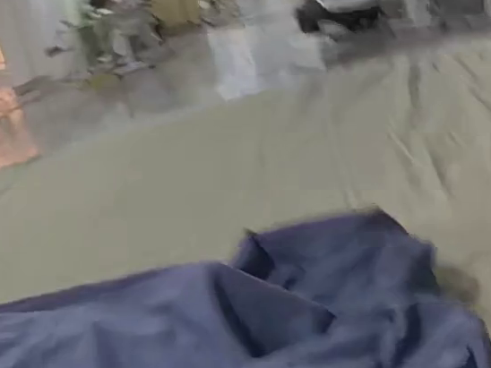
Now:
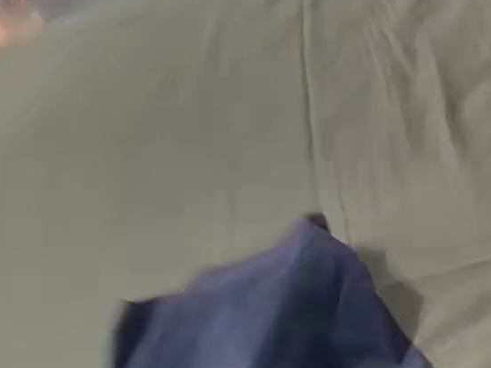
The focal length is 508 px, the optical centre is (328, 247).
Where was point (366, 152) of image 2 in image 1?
[387, 199]
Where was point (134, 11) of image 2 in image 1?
[180, 125]
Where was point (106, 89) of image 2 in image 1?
[174, 174]
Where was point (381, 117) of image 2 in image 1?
[394, 181]
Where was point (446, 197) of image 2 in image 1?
[442, 216]
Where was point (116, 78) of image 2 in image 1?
[181, 168]
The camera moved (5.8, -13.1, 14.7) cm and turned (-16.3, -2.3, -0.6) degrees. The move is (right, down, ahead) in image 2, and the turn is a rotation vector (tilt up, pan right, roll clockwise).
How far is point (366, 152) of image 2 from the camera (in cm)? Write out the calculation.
Match in image 1: (387, 199)
Lens distortion: small
With the camera's turn undone = (387, 199) rotated by (16.3, 2.3, 0.6) degrees = (414, 45)
Parallax in y = 45 - 152 = -107 px
Pixels from centre = 45 - 247 = -202 px
Depth = (focal length * move down - pixels from centre * move ahead) / parallax = (508 * (-13.1) - (-202) * 14.7) / (-107) = (-6654.8 - (-2969.4)) / (-107) = -3685.4 / (-107) = 34.4 cm
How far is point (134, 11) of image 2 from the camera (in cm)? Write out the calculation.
Match in image 1: (180, 125)
Lens distortion: too large to triangulate
Depth by eye ~ 72.4 cm
